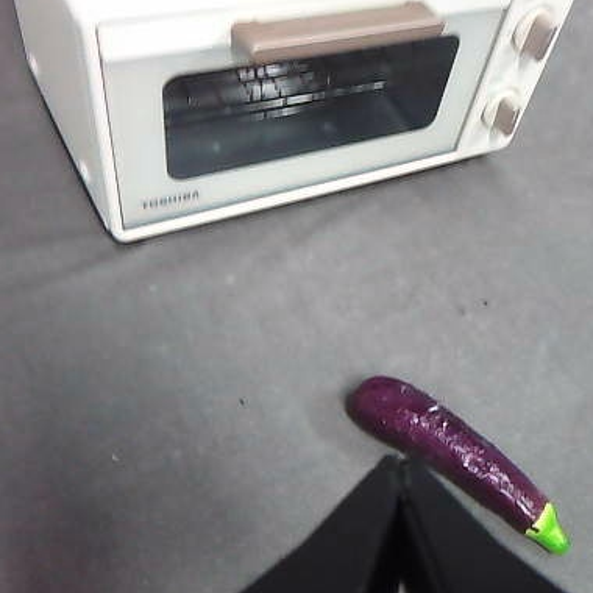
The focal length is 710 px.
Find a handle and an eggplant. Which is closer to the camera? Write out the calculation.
Handle: at (347, 30), depth ≈ 42.1 cm
Eggplant: at (384, 404), depth ≈ 46.6 cm
Depths: 42.1 < 46.6
Answer: handle
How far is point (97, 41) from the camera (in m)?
0.371
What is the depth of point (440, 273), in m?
0.585
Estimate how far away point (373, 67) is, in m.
0.497
